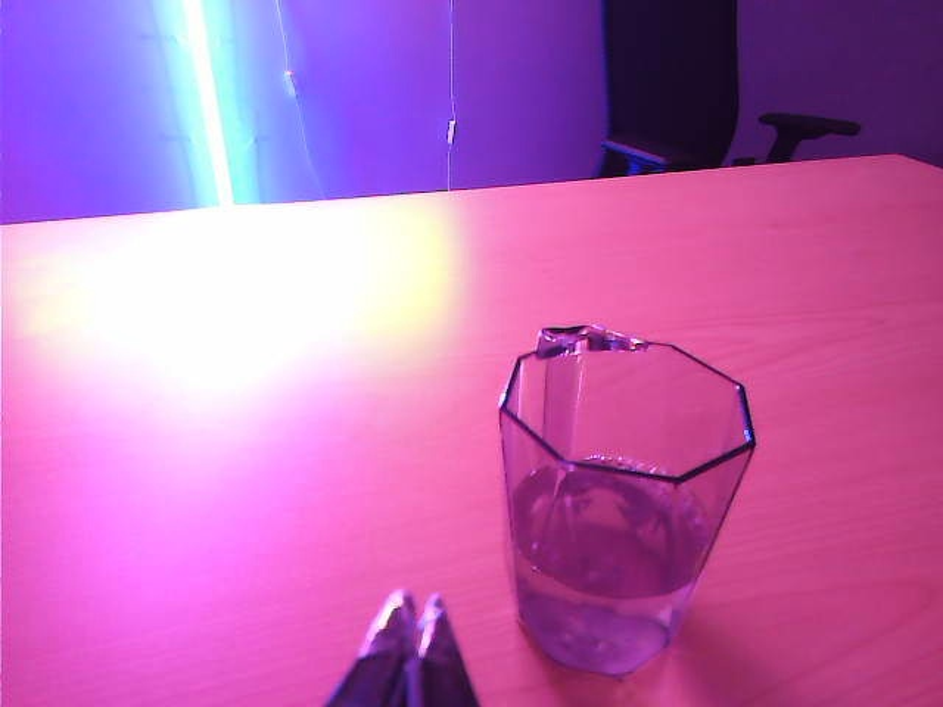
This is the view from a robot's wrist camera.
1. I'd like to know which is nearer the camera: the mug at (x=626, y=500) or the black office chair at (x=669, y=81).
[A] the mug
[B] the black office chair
[A]
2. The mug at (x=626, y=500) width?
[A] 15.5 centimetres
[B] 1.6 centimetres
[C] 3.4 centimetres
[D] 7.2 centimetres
[D]
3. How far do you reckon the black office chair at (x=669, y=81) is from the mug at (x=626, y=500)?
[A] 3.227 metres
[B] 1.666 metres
[B]
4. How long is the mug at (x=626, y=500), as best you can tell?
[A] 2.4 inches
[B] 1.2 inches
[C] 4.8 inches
[C]
